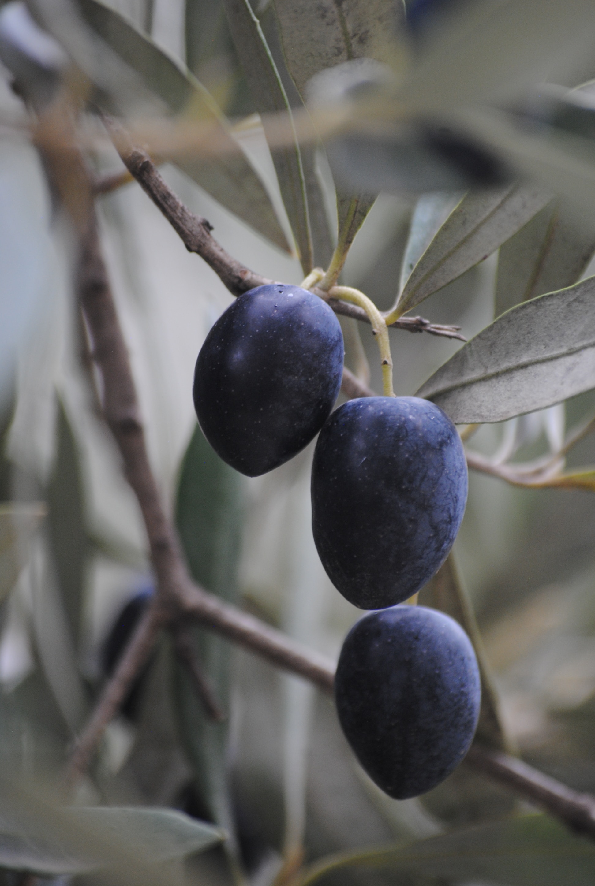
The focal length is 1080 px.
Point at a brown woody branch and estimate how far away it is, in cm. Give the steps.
Pixel: (215, 251)
Opposite edges: (104, 121), (463, 339)
Size in the image = sqrt((463 - 104)^2 + (339 - 121)^2) = 420 px
True size ≈ 4.3 cm
Depth = focal length * true size / size in the image = 1080 * 4.3 / 420 = 11.1 cm
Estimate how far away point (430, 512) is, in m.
0.107
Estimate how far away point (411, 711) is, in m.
0.123
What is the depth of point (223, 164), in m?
0.139
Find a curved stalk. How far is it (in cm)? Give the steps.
Pixel: (375, 330)
Opposite edges: (327, 272), (394, 395)
Size in the image = sqrt((394 - 327)^2 + (395 - 272)^2) = 140 px
True size ≈ 1.5 cm
Depth = focal length * true size / size in the image = 1080 * 1.5 / 140 = 11.6 cm
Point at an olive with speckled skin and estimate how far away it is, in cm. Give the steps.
Pixel: (387, 496)
Opposite edges: (372, 608), (399, 397)
Size in the image = sqrt((399 - 372)^2 + (608 - 397)^2) = 213 px
True size ≈ 2.1 cm
Depth = focal length * true size / size in the image = 1080 * 2.1 / 213 = 10.6 cm
